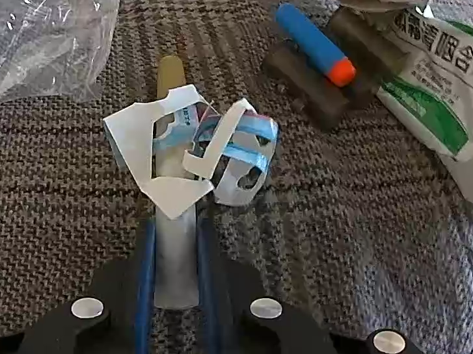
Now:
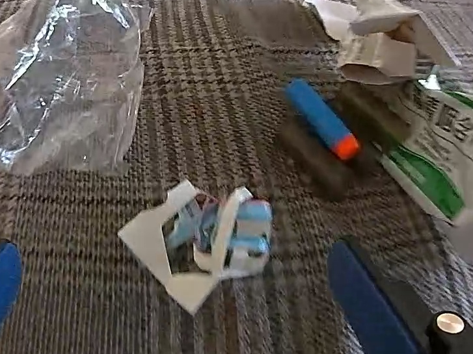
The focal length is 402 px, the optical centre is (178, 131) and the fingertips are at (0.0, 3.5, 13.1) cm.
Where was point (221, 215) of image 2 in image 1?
[220, 124]
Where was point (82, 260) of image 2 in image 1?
[50, 194]
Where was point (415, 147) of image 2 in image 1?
[413, 79]
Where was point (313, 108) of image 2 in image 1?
[304, 32]
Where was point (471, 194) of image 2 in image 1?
out of view
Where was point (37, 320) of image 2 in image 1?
out of view
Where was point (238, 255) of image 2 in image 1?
[231, 179]
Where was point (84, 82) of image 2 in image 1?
[55, 9]
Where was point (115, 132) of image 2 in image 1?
[87, 55]
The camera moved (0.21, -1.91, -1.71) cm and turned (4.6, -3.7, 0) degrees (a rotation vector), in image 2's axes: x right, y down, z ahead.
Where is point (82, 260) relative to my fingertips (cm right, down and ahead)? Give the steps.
Match in image 1: (50, 194)
Lens distortion: too large to triangulate
Depth by eye ≈ 15.3 cm
Right of the camera ≈ -3.8 cm
Down from the camera ≈ 5.2 cm
From the fingertips = (right, down, depth) − fingertips = (-3.8, 5.2, 15.3) − (0.0, 3.5, 13.1) = (-3.8, 1.7, 2.2) cm
Between the fingers? no
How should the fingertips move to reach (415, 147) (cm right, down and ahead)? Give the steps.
Match in image 1: (413, 79)
Lens distortion: too large to triangulate
Depth by eye ≈ 17.1 cm
Right of the camera ≈ 11.5 cm
Down from the camera ≈ 0.7 cm
From the fingertips = (right, down, depth) − fingertips = (11.5, 0.7, 17.1) − (0.0, 3.5, 13.1) = (11.5, -2.8, 4.0) cm
Between the fingers? no
